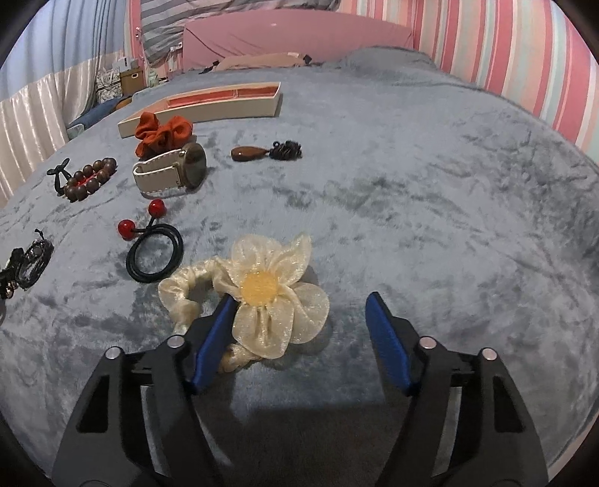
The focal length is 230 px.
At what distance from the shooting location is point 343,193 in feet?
0.659

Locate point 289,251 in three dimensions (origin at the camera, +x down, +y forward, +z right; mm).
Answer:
(7, 119, -5)

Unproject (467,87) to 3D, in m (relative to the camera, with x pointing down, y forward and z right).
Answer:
(-0.442, 0.432, 0.493)

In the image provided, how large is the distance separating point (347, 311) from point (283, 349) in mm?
45

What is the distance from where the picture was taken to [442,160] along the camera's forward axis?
0.263 metres

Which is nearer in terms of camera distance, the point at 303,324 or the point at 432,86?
the point at 303,324

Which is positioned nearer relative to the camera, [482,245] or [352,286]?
[352,286]

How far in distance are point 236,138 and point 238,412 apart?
0.302m

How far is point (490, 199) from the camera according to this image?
21.4cm

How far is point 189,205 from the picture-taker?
18.3 centimetres

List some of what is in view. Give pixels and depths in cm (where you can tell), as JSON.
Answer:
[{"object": "cream flower scrunchie", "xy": [261, 295], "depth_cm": 10.6}, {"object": "dark hair tie", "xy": [155, 275]}]

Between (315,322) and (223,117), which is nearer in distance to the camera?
(315,322)

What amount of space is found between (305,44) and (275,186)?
1.925 metres

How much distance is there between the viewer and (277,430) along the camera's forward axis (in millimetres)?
75

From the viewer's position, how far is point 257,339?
97mm

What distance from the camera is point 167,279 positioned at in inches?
4.23

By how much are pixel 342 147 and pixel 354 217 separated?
13.0 cm

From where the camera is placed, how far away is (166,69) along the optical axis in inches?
58.41
